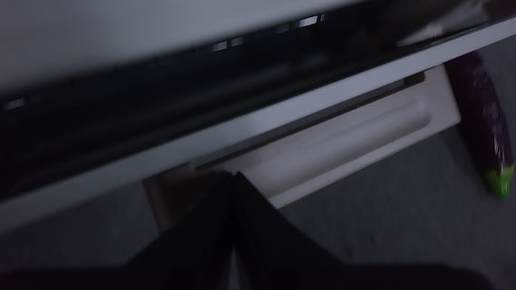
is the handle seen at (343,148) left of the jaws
No.
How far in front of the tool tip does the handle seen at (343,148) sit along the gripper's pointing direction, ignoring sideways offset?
4.5 centimetres.
